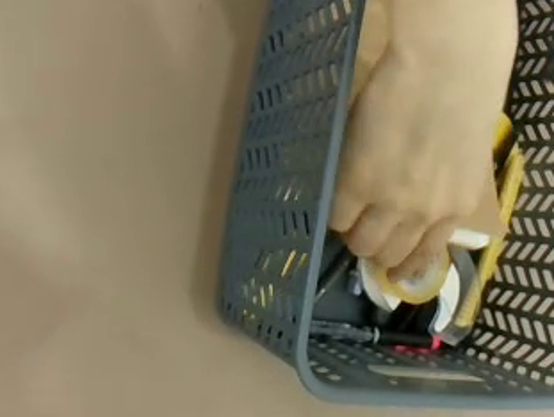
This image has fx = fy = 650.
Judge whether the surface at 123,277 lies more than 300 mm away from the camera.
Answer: yes
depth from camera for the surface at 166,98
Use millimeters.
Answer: Close to 377 mm.
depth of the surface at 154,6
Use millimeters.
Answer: Maybe 379 mm.
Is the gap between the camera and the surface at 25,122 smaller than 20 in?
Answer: yes
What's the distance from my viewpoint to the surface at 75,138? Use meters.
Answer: 0.381 m or so.
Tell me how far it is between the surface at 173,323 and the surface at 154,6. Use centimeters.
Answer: ~19.1 cm
